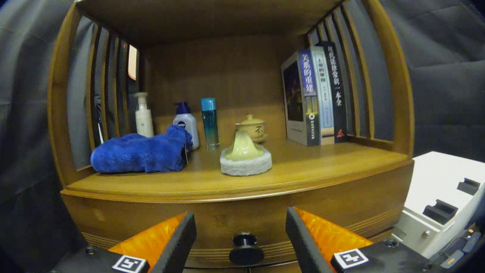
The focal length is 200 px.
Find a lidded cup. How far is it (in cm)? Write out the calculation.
Position in the image: (252, 127)
Edges: (242, 120), (266, 136)
Span in the image = √((266 - 242)² + (136 - 120)²) = 29 px
Actual span ≈ 7.8 cm
Depth = focal length · actual span / span in the image = 200 · 7.8 / 29 = 53.8 cm
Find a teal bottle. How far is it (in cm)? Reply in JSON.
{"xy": [210, 122], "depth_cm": 50.6}
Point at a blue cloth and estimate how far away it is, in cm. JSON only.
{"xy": [142, 152], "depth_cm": 28.4}
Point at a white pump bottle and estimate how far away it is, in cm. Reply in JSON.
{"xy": [143, 116], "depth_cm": 48.7}
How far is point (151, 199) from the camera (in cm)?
21.0
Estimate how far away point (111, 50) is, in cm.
37.2
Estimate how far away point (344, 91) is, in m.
0.392
